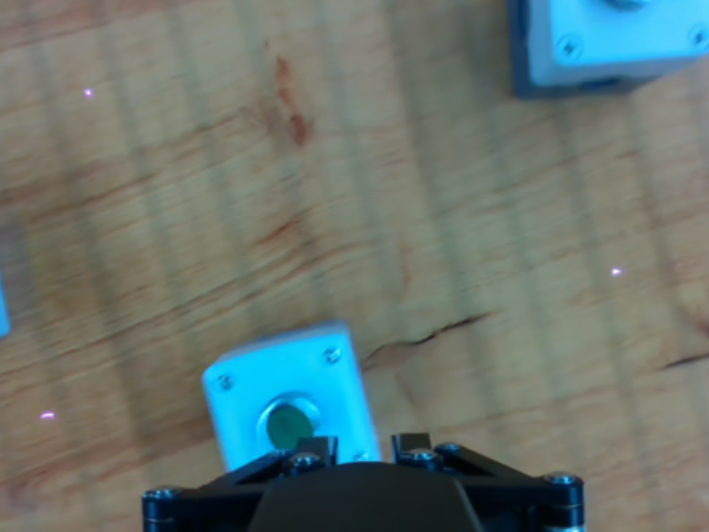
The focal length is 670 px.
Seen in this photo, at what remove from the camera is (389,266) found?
391 millimetres

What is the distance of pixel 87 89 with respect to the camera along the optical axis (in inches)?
15.22

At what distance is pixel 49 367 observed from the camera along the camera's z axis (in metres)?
0.393

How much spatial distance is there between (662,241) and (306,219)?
8.26 inches

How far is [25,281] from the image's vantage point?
0.391 meters

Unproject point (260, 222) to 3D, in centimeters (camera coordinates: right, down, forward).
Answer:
(-5.5, -2.5, 39.0)

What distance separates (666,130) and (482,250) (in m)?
0.128

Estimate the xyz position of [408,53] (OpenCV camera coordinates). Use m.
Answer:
(0.031, -0.122, 0.386)

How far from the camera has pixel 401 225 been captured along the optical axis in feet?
1.281

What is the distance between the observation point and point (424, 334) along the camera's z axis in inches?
15.46

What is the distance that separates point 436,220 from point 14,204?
24.4 cm

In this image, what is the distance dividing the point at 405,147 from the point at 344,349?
132 millimetres

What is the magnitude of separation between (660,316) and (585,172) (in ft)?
0.318

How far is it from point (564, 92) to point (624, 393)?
0.589 feet

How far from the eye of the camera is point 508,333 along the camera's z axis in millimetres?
393

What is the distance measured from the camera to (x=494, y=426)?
0.395m

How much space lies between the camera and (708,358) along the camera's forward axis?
0.394m

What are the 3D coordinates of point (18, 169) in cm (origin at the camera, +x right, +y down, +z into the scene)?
(-19.2, -5.5, 38.8)
